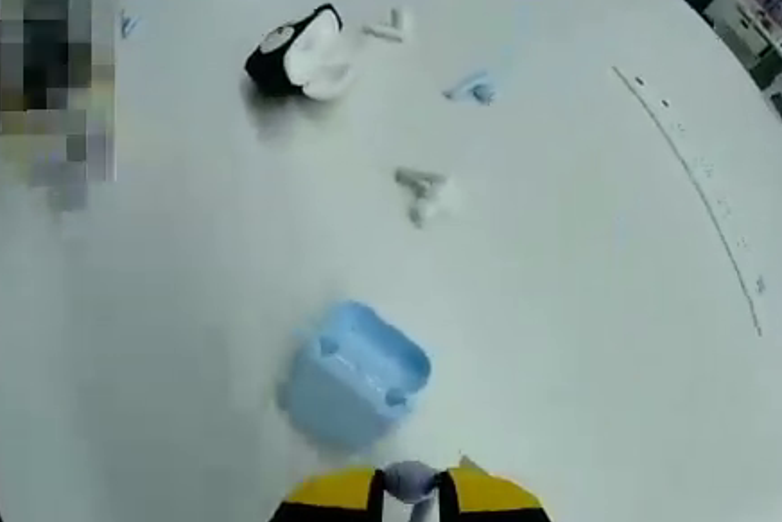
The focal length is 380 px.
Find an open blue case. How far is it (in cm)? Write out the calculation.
Pixel: (352, 372)
Edge pixels: (300, 343), (399, 419)
Size in the image = sqrt((399 - 300)^2 + (419 - 343)^2) = 125 px
Actual size: about 4.6 cm
Distance from the camera = focal length * actual size / size in the image = 380 * 4.6 / 125 = 14.0 cm
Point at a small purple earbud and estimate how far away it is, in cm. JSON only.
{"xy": [411, 483], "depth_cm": 11.3}
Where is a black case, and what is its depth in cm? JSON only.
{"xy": [300, 52], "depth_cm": 16.4}
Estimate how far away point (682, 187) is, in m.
0.250
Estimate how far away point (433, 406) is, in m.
0.163
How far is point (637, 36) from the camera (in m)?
0.321
